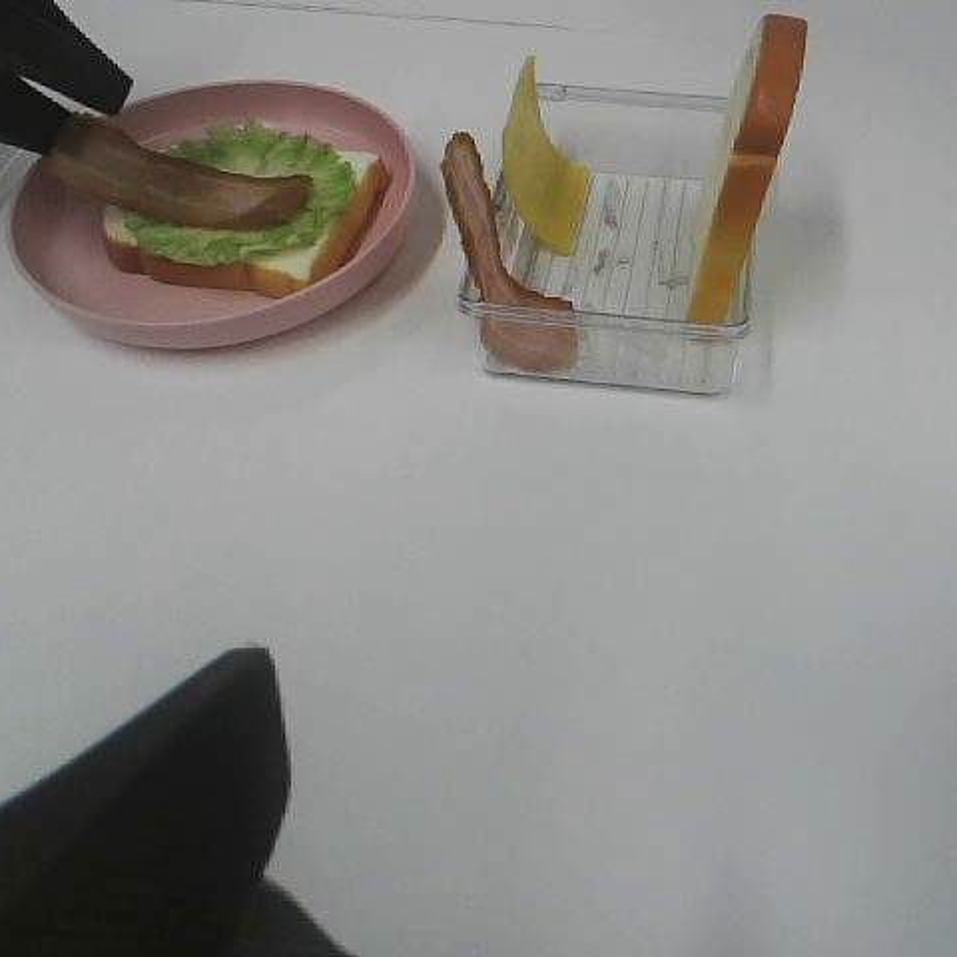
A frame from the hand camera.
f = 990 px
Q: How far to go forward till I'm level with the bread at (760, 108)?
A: 33.4 centimetres
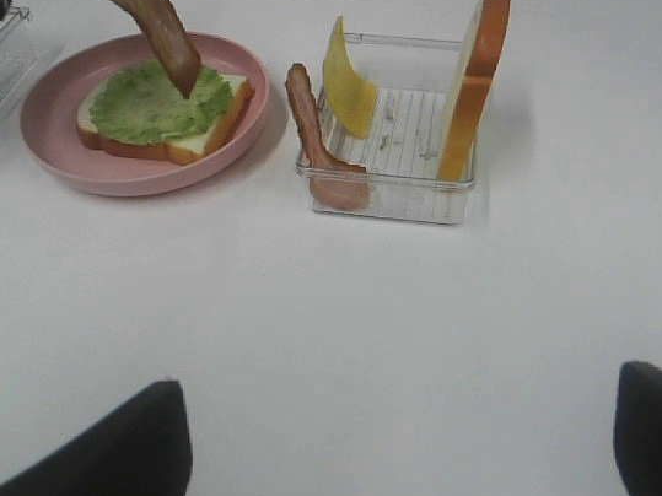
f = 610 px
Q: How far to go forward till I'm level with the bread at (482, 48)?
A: 33.4 centimetres
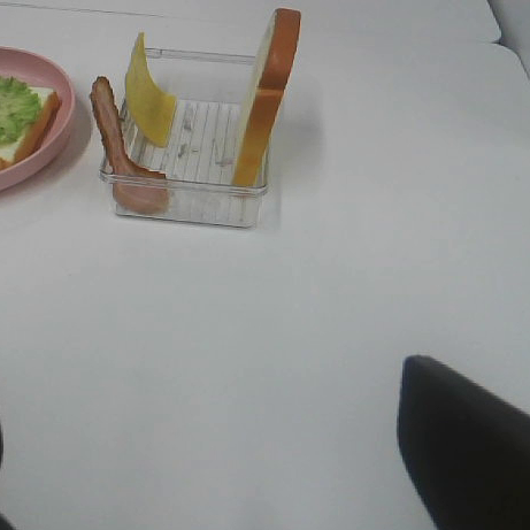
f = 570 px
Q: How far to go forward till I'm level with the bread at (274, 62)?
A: 33.4 centimetres
